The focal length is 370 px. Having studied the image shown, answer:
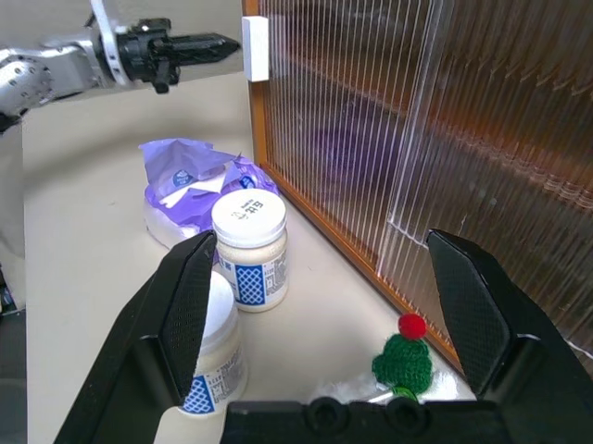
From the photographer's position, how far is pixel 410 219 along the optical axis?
0.260 metres

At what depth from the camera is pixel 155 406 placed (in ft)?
0.238

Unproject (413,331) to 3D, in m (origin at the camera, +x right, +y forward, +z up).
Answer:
(0.064, 0.190, -0.058)

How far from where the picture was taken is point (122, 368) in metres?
0.063

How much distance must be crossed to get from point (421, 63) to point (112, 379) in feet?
0.704

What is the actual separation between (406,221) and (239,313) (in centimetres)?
15.6

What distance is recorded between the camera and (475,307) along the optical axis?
79 mm

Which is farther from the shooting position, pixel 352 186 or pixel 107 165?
pixel 107 165

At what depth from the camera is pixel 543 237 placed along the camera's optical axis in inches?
7.27

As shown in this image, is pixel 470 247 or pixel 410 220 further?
pixel 410 220

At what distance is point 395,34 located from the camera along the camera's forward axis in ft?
0.705

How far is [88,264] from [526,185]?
35.9 cm

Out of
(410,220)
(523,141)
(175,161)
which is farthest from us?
(175,161)

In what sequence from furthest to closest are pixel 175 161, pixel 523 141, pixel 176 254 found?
pixel 175 161, pixel 523 141, pixel 176 254

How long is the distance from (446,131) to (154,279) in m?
0.188

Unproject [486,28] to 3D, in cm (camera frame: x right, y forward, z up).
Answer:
(9.2, 17.0, 9.1)

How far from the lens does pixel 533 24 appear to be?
0.507 feet

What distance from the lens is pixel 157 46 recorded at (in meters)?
0.356

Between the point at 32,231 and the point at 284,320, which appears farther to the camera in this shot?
the point at 32,231

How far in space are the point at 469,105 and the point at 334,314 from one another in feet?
0.632

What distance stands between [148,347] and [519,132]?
0.614 feet

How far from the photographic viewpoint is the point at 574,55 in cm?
14.7

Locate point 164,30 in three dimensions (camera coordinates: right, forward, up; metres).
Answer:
(-0.127, 0.362, 0.189)
